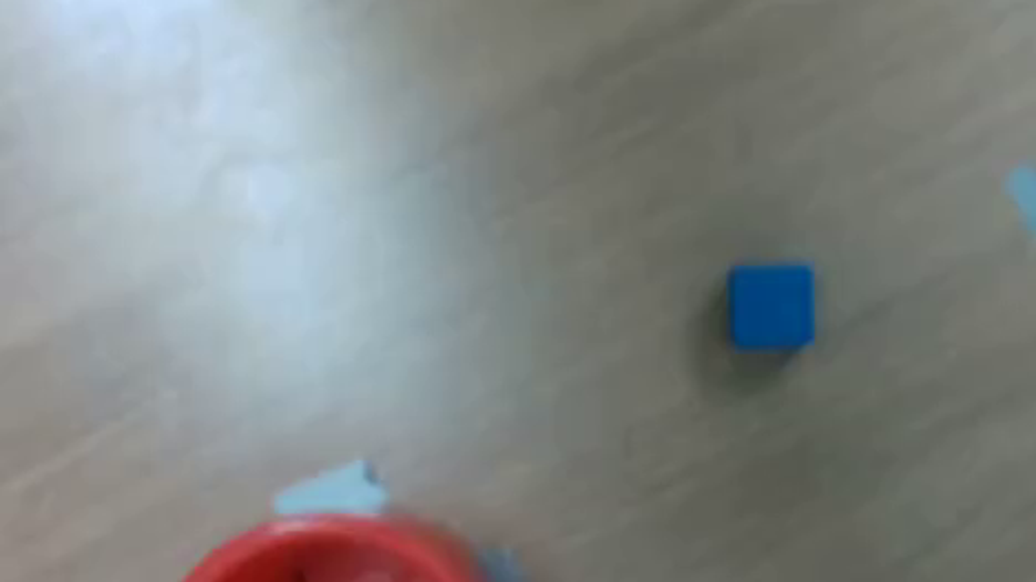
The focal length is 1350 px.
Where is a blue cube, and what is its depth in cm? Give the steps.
Position in the image: (769, 297)
Opposite edges: (729, 306), (813, 306)
Size in pixels = 813 - 729 = 84 px
True size ≈ 2.7 cm
Depth = focal length × true size / size in pixels = 1350 × 2.7 / 84 = 43.4 cm
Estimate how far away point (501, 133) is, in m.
0.441
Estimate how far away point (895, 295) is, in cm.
45.3
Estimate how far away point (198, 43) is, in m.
0.434
